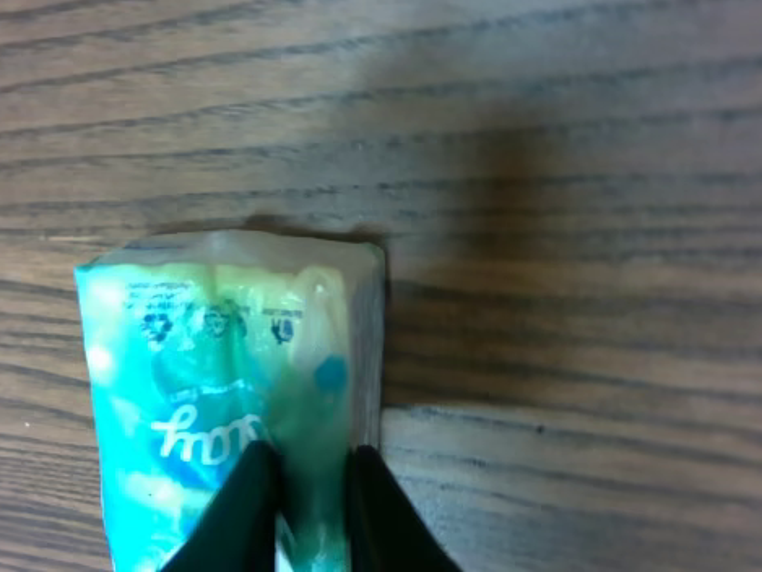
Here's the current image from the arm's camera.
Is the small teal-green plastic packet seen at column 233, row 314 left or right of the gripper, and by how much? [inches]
left: 0.6 inches
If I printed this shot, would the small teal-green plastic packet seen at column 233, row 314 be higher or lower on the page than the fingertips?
higher
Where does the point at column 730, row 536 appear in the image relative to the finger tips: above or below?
below
